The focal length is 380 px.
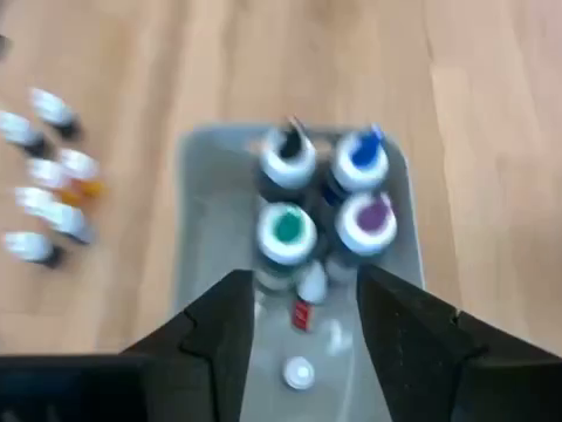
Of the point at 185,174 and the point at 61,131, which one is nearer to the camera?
the point at 185,174

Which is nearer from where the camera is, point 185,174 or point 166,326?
point 166,326

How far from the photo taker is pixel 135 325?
259mm

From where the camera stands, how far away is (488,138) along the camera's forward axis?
0.342 m

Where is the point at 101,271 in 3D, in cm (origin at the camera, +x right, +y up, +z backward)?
(-13.1, -4.4, -27.1)

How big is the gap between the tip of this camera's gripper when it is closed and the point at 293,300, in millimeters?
168

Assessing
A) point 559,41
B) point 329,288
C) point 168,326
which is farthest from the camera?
point 559,41

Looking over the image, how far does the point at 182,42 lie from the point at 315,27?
5.20 inches

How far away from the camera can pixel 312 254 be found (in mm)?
214

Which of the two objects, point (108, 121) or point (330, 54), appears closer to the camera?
point (108, 121)

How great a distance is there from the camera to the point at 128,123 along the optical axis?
1.047ft

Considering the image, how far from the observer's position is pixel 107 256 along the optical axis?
0.275 metres

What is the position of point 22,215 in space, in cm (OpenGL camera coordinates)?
(-19.8, -0.3, -28.1)

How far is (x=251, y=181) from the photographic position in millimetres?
286

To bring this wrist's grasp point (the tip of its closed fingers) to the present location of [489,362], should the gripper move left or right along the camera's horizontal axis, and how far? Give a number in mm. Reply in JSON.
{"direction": "right", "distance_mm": 23}

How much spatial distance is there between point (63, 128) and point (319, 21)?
0.259m

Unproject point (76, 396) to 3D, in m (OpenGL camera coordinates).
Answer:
(-0.019, -0.018, -0.035)

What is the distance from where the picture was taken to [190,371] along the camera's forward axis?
0.049 metres

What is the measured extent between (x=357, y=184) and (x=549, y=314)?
203 millimetres

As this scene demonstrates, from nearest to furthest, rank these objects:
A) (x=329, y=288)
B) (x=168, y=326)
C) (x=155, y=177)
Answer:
(x=168, y=326) → (x=329, y=288) → (x=155, y=177)

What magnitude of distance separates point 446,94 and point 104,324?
1.147 feet

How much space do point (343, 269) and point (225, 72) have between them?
0.220 m

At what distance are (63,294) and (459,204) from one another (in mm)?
313

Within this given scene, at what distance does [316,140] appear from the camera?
22.9 cm

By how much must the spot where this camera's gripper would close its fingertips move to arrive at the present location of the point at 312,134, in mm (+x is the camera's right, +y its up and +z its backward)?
(12, 66, -123)

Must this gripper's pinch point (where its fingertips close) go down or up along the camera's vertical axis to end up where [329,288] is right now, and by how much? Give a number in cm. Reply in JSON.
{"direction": "down", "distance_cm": 3.8}

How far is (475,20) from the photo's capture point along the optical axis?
15.62 inches
